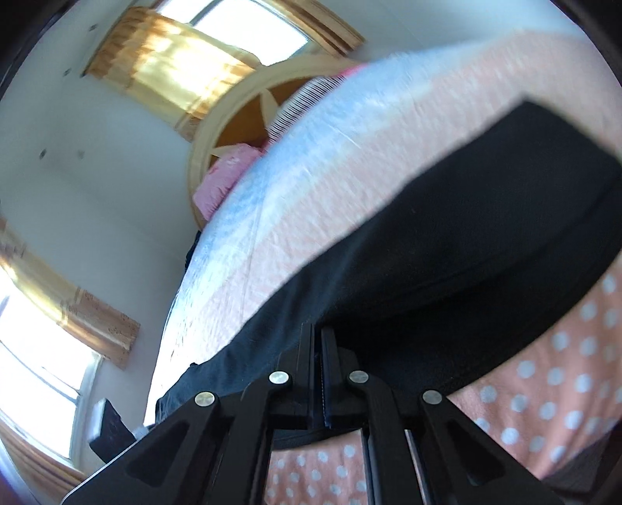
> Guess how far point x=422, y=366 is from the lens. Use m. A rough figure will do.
The camera is 0.12 m from point x=422, y=366.
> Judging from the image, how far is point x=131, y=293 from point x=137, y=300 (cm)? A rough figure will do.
Around 8 cm, point to point.
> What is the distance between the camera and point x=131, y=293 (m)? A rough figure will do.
About 1.53 m from the camera.
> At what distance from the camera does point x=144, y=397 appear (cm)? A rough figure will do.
Approximately 112 cm.
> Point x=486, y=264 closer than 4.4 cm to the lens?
No
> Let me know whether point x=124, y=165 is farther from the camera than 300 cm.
No
